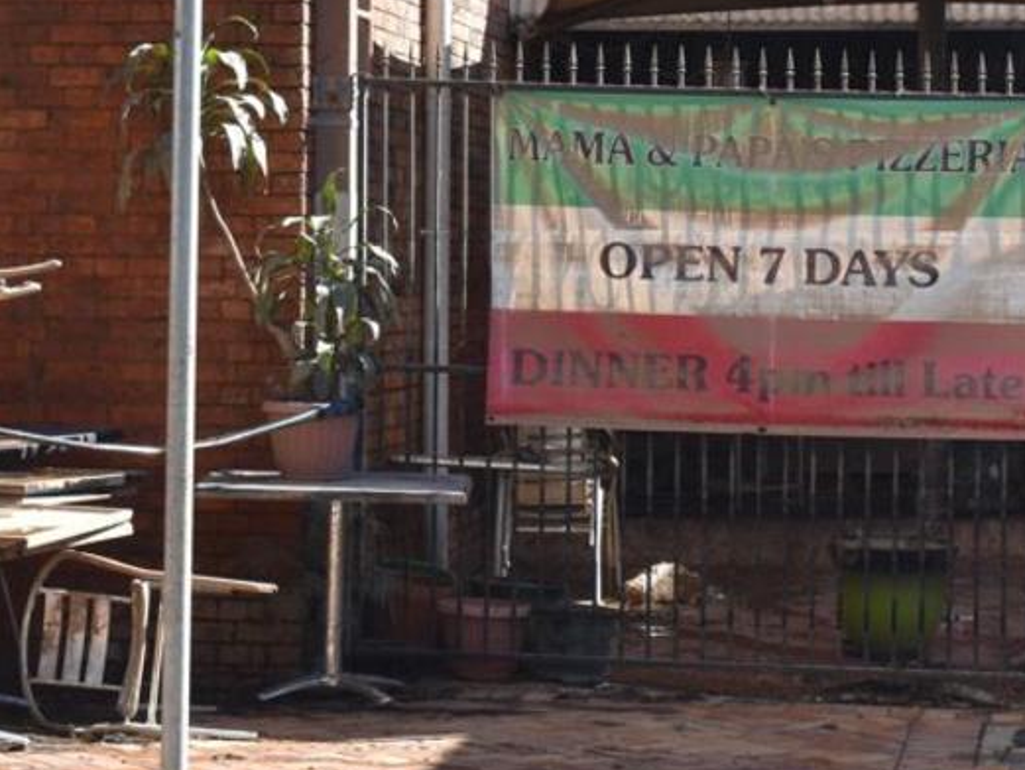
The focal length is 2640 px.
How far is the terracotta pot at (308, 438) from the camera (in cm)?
931.2
